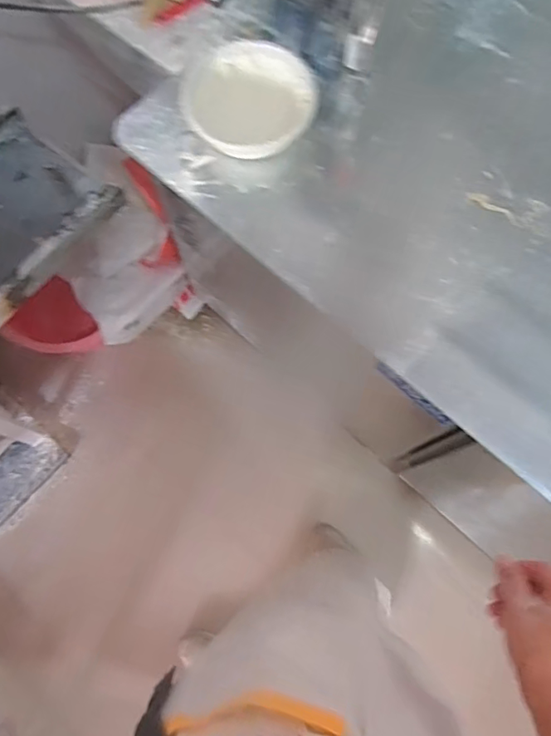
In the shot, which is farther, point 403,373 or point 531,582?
point 403,373

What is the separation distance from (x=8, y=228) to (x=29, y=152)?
0.585 ft

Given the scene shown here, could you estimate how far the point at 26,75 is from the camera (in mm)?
1182

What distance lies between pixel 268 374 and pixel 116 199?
667 millimetres

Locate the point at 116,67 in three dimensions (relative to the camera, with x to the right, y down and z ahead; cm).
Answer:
(-31.8, -60.1, 104.3)

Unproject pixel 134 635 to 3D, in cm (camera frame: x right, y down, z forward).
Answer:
(-40.2, 76.4, 148.6)

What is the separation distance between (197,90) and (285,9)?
10.86 inches

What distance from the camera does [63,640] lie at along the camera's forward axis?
1.465 metres

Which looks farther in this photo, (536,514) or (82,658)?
(82,658)

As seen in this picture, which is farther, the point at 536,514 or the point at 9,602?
the point at 9,602

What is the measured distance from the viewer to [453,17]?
87.8 centimetres

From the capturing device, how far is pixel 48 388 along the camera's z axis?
1.572 metres

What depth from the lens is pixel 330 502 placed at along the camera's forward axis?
4.997 ft

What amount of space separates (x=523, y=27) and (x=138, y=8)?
0.671m

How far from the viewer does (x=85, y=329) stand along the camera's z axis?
1638 mm

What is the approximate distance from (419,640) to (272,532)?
48.6 centimetres

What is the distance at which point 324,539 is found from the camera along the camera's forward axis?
1.503 meters

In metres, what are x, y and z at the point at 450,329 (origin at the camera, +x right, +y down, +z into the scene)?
(0.248, -0.055, 0.738)

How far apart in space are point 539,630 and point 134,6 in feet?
3.593

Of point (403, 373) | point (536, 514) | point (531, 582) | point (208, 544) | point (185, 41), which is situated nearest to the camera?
point (531, 582)

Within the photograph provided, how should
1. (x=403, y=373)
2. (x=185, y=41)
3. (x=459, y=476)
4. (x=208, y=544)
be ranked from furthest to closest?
(x=208, y=544) > (x=459, y=476) > (x=185, y=41) > (x=403, y=373)

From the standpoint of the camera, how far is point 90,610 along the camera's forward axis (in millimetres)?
1498

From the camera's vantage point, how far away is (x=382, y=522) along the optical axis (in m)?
1.501
